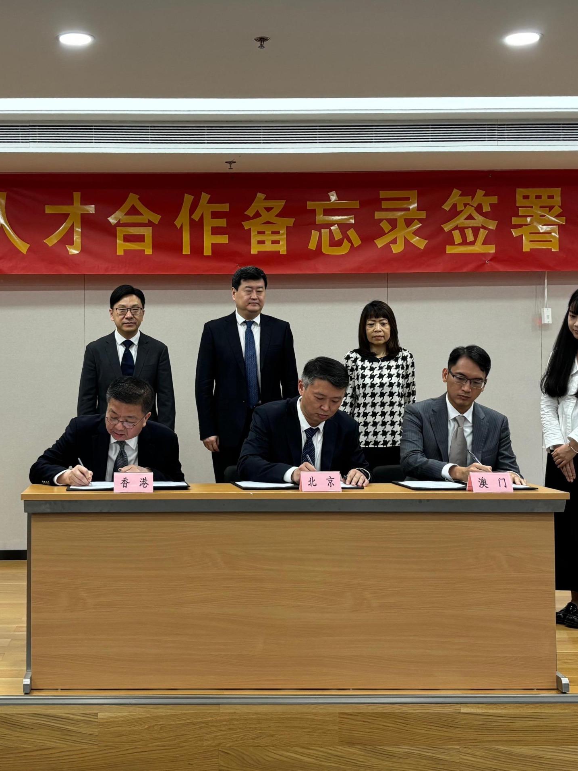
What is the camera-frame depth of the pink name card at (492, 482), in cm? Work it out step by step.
Edges: (466, 481), (512, 482)
Physical size parallel to the image plane ≈ 13.9 cm
Apparent size = √((512 - 466)² + (482 - 481)²) = 46 px
Focal length ≈ 880 px
Distance from the camera = focal length × physical size / apparent size = 880 × 13.9 / 46 = 265.9 cm
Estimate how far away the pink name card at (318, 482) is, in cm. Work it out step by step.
Edges: (299, 481), (341, 481)
Physical size parallel to the image plane ≈ 12.9 cm
Apparent size = 341 - 299 = 42 px
Distance from the camera = focal length × physical size / apparent size = 880 × 12.9 / 42 = 270.3 cm
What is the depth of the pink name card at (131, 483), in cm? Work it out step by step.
Edges: (113, 483), (153, 482)
Physical size parallel to the image plane ≈ 12.1 cm
Apparent size = √((153 - 113)² + (483 - 482)²) = 40 px
Distance from the camera = focal length × physical size / apparent size = 880 × 12.1 / 40 = 266.2 cm
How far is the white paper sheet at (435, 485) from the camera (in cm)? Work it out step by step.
Edges: (399, 485), (466, 485)
Physical size parallel to the image plane ≈ 20.8 cm
Apparent size = 466 - 399 = 67 px
Distance from the camera = focal length × physical size / apparent size = 880 × 20.8 / 67 = 273.2 cm
